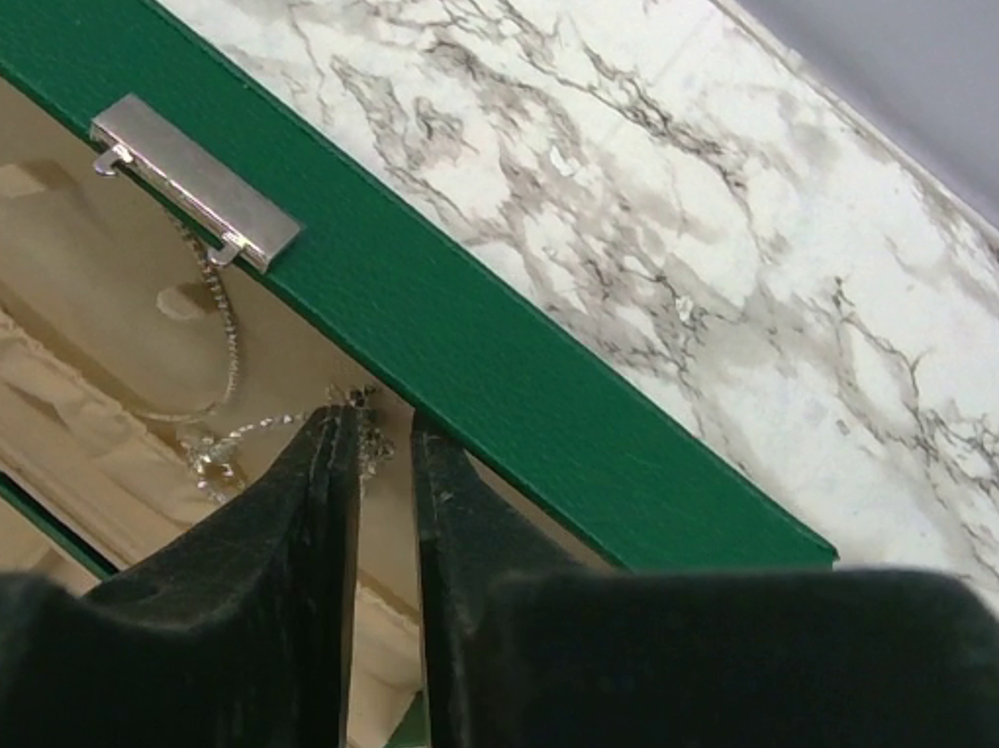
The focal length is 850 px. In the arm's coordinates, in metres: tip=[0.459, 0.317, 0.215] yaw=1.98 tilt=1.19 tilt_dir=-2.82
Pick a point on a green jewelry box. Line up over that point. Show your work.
Green jewelry box: pixel (371, 304)
Spot straight below the gripper: (384, 426)
Gap right in the picture ≈ -0.006 m
Gap up in the picture ≈ 0.014 m
Picture right, in the arm's axes = (cos(yaw), sin(yaw)) = (cos(1.98), sin(1.98)) = (-0.398, 0.917)
Picture up, in the arm's axes = (-sin(yaw), cos(yaw)) = (-0.917, -0.398)
Move = gap right * picture right + gap up * picture up = -0.006 * (-0.398, 0.917) + 0.014 * (-0.917, -0.398) = (-0.010, -0.011) m
Goal = tip + move = (0.459, 0.317) + (-0.010, -0.011) = (0.449, 0.306) m
Length of the move = sqrt((-0.010)^2 + (-0.011)^2) = 0.015 m
Lined up already (within 0.02 m)? 0.015 < 0.02, so yes
